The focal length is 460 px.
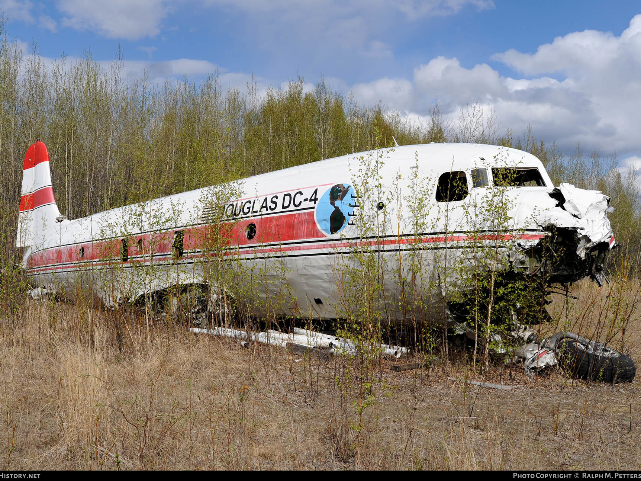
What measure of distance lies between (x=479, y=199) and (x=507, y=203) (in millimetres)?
496

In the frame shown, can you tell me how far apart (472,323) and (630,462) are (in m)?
3.75

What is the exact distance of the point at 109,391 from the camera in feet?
22.3

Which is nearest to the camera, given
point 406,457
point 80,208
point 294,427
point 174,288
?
point 406,457

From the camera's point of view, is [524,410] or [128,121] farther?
[128,121]

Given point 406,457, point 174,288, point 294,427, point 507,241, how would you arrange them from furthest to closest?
point 174,288 → point 507,241 → point 294,427 → point 406,457

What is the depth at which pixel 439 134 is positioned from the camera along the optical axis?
30276mm

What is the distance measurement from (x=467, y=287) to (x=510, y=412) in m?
2.29

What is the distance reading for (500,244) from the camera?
25.8 ft

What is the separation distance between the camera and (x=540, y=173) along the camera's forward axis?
29.0 ft

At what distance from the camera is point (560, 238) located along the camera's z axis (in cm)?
786

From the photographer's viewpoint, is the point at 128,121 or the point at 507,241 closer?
the point at 507,241

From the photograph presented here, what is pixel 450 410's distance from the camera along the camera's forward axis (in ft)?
21.7

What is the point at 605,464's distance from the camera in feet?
15.8

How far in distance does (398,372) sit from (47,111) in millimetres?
26742

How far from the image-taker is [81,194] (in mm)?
28639

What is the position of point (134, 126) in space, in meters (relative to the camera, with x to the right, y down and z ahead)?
(-11.83, -7.24, 28.90)

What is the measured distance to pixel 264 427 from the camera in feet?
19.0

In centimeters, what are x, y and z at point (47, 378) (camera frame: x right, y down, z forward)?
(-460, 232, 767)

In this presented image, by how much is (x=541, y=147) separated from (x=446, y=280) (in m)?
25.2

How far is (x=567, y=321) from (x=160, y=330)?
852cm

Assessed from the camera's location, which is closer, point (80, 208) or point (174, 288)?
point (174, 288)

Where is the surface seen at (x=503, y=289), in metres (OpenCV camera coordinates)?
(3.12, 0.83, 7.79)
